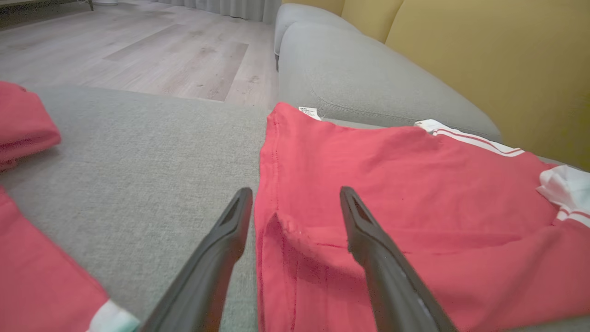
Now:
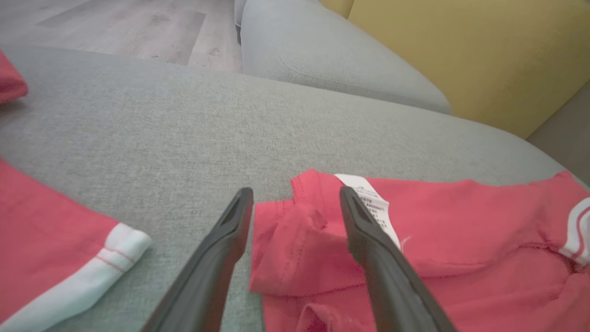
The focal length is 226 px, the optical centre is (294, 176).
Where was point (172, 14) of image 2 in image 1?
[218, 46]
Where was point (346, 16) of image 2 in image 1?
[384, 42]
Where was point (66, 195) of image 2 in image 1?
[71, 255]
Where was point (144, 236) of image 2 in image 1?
[129, 318]
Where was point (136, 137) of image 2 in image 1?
[150, 188]
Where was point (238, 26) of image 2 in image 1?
[276, 55]
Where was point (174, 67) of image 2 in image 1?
[203, 106]
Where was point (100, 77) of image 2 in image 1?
[131, 121]
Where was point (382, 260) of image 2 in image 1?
on the gripper
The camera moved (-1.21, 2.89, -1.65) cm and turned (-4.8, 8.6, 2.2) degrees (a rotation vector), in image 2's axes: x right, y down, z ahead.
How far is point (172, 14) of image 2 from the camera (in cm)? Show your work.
Match in image 1: (218, 46)
Lens distortion: small
Corrected for the turn = (218, 46) rotated by (4.8, -8.6, -2.2) degrees = (166, 13)
Disparity in x = 166 - 172 = -6 px, too small to triangulate
Depth ~ 158.1 cm
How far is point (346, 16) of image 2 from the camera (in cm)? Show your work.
Match in image 1: (384, 42)
Lens distortion: small
Corrected for the turn = (384, 42) rotated by (4.8, -8.6, -2.2) degrees = (345, 19)
Disparity in y = 19 - 16 = 3 px, too small to triangulate
Depth ~ 138.6 cm
